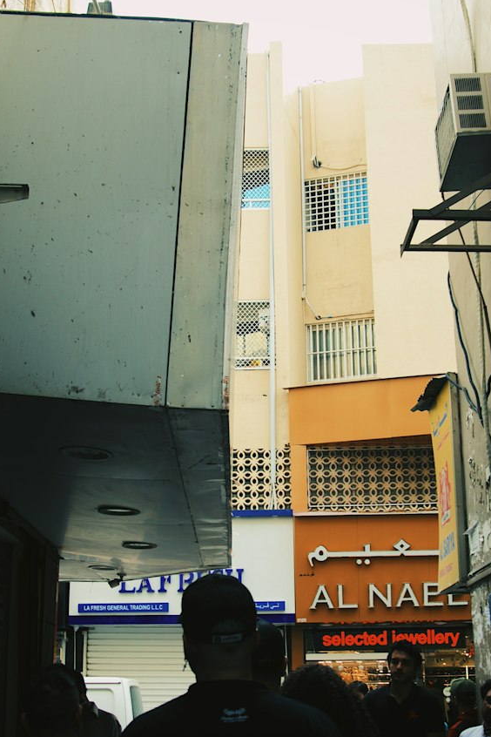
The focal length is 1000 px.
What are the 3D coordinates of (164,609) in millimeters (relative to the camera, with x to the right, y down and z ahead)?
(-1543, 4568, 18747)

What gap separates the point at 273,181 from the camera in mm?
22863

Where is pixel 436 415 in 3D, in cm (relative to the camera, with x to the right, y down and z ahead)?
(235, 57, 1220)

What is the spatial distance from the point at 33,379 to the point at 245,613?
7.55 feet

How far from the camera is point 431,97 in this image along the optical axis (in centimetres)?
2291

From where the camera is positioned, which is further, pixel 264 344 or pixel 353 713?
pixel 264 344

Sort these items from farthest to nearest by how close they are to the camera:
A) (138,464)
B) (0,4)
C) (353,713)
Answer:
1. (0,4)
2. (138,464)
3. (353,713)

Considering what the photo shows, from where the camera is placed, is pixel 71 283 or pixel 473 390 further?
pixel 473 390

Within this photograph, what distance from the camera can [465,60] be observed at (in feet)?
31.7

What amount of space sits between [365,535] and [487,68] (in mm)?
11615

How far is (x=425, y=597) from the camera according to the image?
1816 centimetres

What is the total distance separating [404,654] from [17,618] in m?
3.78

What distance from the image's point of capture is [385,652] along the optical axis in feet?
59.9

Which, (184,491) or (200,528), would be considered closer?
(184,491)

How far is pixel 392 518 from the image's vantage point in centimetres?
1867

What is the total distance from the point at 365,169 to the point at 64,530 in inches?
628

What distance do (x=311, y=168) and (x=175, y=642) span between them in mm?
11299

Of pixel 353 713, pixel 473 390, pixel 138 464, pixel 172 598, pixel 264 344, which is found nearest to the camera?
pixel 353 713

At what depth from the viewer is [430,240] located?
6.86m

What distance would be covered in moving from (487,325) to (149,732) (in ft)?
22.3

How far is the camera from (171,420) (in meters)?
4.84

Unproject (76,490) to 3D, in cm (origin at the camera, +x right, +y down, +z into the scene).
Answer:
(-120, 86, 701)

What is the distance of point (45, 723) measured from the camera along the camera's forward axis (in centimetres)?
343
